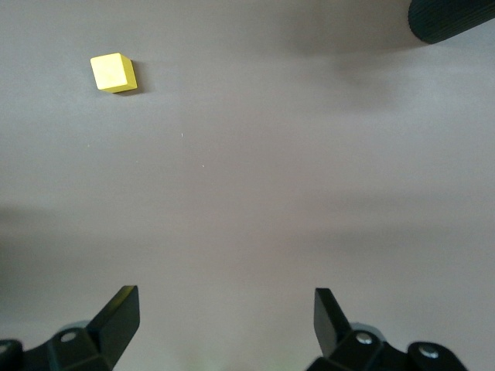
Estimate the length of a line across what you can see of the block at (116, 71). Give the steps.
Actual size ≈ 6.4 cm
Edges: (94, 77), (132, 68)
Apparent size = √((132 - 94)² + (77 - 68)²) = 39 px
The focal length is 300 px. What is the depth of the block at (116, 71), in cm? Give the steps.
Distance = focal length × actual size / apparent size = 300 × 6.4 / 39 = 49.2 cm
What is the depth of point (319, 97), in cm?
53.3
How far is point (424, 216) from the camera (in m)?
0.580
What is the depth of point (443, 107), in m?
0.540
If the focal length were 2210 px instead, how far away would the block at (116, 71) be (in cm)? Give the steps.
Distance = focal length × actual size / apparent size = 2210 × 6.4 / 39 = 362.7 cm
